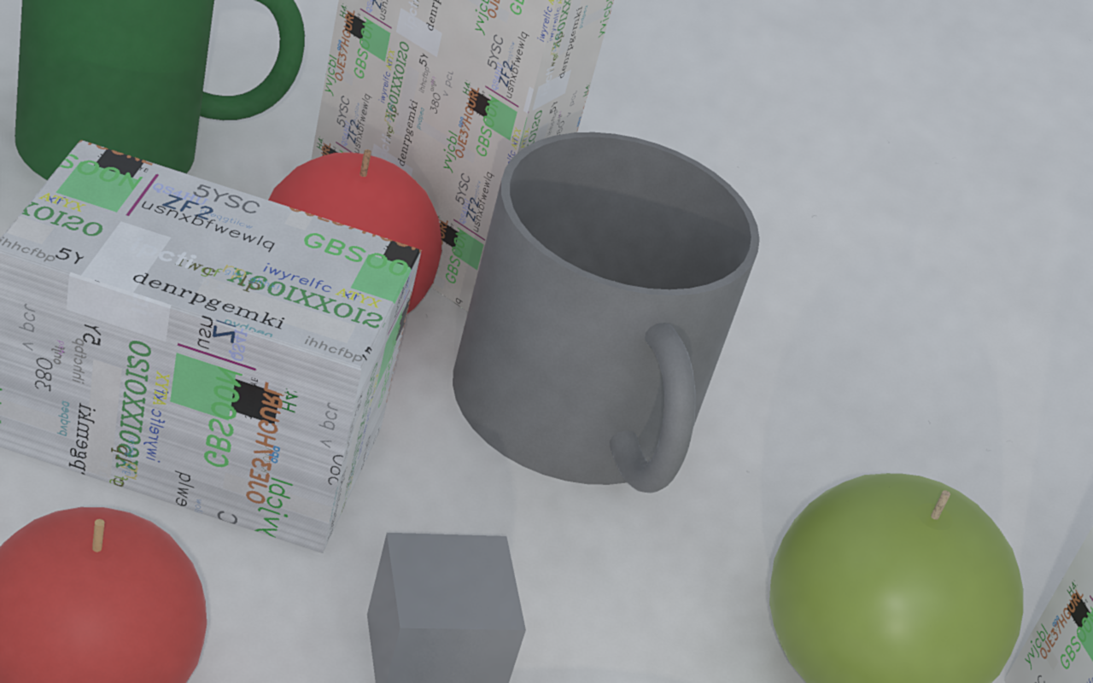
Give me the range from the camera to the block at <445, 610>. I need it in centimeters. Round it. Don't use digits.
fifty-six centimetres
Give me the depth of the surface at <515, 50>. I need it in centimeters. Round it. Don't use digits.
sixty-six centimetres
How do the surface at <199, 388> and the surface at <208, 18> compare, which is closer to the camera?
the surface at <199, 388>
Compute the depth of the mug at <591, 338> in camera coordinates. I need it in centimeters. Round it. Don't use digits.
sixty-three centimetres
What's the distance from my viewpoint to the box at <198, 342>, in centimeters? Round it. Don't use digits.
fifty-seven centimetres
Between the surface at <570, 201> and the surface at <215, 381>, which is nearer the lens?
the surface at <215, 381>
